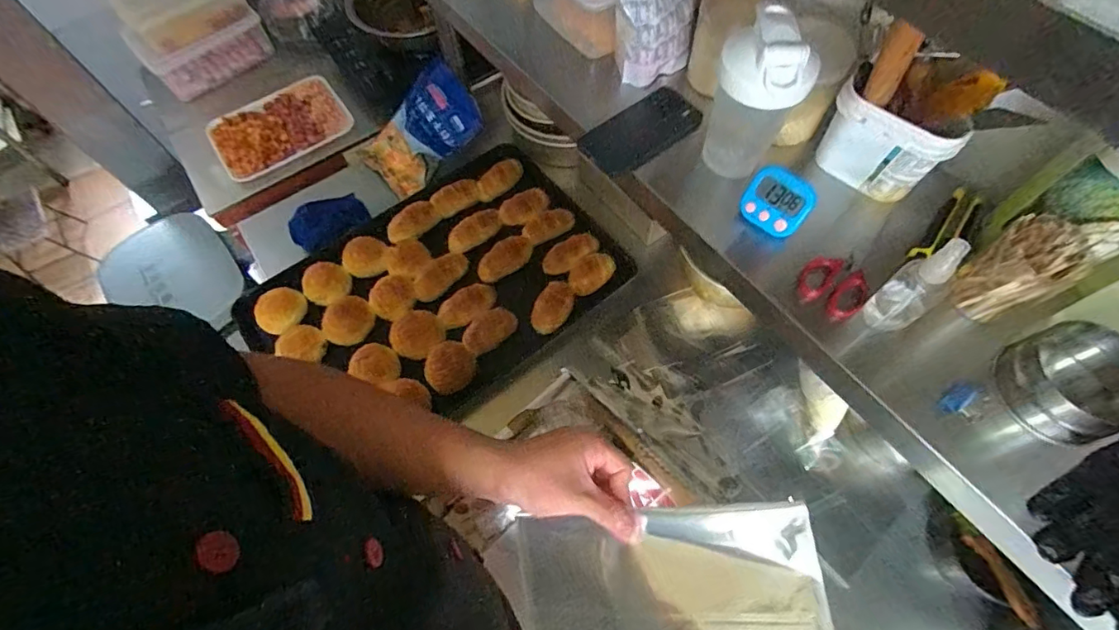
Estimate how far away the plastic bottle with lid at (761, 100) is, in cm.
54.5
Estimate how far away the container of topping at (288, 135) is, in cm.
107.3
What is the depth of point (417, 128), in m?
0.938
